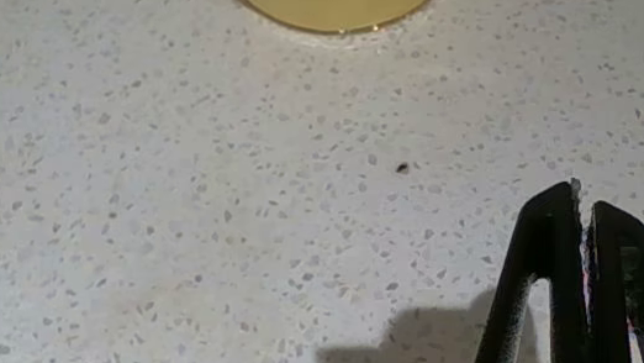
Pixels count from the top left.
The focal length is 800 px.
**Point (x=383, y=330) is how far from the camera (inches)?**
Measured from the camera, point (x=383, y=330) is 10.7 inches away.

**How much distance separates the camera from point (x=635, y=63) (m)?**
The estimated depth of point (x=635, y=63) from the camera is 0.304 metres.

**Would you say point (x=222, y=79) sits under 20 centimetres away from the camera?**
no

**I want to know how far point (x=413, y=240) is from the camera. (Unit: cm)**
The camera is separated from point (x=413, y=240) by 28.7 centimetres.

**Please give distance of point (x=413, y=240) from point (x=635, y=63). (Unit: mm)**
A string stretched from point (x=413, y=240) to point (x=635, y=63) would measure 115 millimetres.

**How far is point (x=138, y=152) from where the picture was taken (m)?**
In camera coordinates, point (x=138, y=152) has a depth of 0.329 metres.

